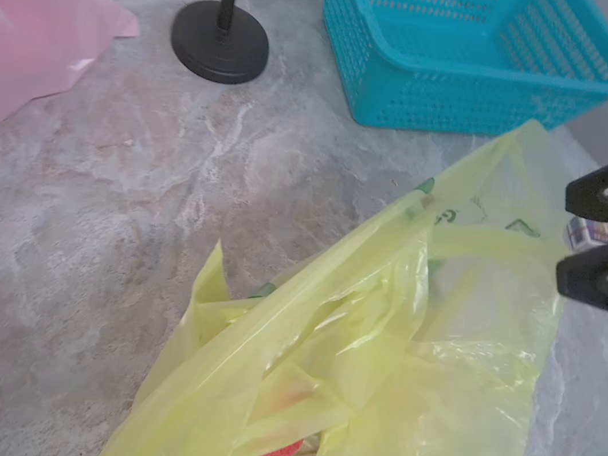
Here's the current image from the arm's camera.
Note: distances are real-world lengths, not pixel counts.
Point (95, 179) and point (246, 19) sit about twenty-six centimetres from each other.
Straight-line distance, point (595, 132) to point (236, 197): fifty-four centimetres.
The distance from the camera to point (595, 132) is sixty-one centimetres.
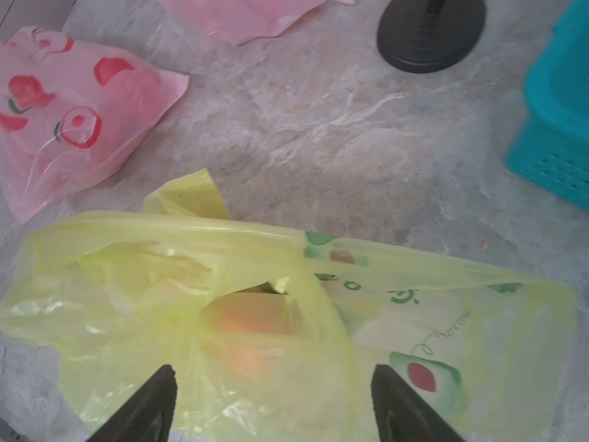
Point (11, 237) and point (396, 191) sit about sixty-one centimetres from each other.
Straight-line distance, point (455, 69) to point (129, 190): forty-six centimetres.
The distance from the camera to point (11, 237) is thirty-eight centimetres.
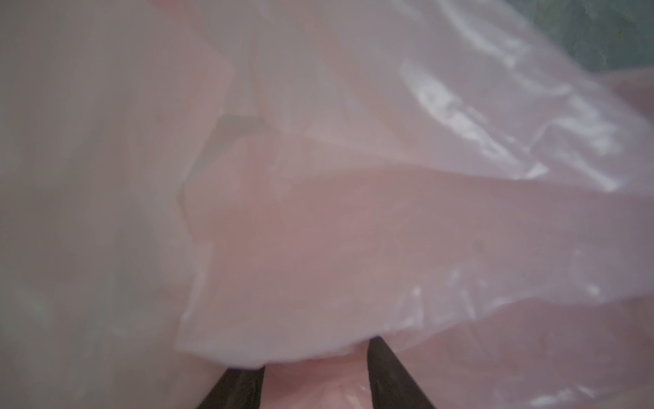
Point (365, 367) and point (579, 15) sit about twenty-six centimetres from each other.
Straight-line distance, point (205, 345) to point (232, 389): three centimetres.
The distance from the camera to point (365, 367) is eleven centimetres.
